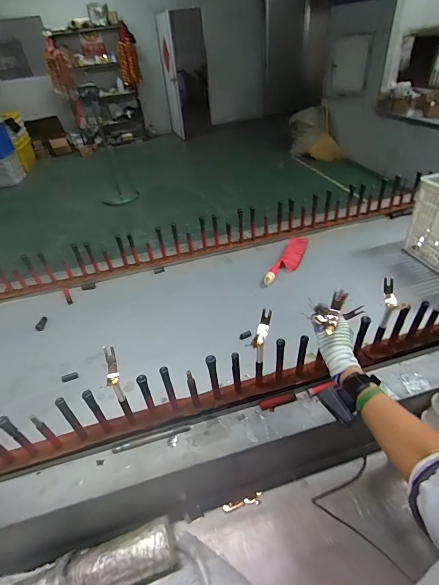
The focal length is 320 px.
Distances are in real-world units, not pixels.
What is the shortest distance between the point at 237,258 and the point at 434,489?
1.001m

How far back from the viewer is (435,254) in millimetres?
1069

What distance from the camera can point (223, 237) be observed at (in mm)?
1252

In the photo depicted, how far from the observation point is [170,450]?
2.255 feet

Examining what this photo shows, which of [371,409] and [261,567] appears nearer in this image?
[371,409]

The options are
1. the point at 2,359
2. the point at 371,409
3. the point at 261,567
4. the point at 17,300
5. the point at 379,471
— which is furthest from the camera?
the point at 17,300

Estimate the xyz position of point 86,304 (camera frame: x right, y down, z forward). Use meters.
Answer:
(-0.475, 0.041, 1.124)

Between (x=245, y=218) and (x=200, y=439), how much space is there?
822mm

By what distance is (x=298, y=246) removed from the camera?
1.200 metres

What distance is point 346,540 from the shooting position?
690 millimetres

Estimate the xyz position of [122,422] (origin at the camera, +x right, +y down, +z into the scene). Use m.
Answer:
(-0.219, 0.292, 0.708)

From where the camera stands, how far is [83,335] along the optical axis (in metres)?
1.090

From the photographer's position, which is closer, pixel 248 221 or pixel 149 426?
pixel 149 426

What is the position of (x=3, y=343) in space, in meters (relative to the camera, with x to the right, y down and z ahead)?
(-0.686, 0.162, 0.992)

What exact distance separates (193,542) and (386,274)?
37.85 inches

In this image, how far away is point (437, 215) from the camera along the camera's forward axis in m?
1.023

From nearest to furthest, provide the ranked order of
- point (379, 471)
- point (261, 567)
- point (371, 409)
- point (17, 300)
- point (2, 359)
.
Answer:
point (371, 409)
point (261, 567)
point (379, 471)
point (2, 359)
point (17, 300)

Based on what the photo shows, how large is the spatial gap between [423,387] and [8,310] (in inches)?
49.92

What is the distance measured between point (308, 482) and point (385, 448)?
1.154 ft

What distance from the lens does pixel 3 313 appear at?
1.086 metres

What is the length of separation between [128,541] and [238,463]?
28.9cm

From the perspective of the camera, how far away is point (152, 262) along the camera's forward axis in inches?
47.69

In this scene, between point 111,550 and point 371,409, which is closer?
point 371,409
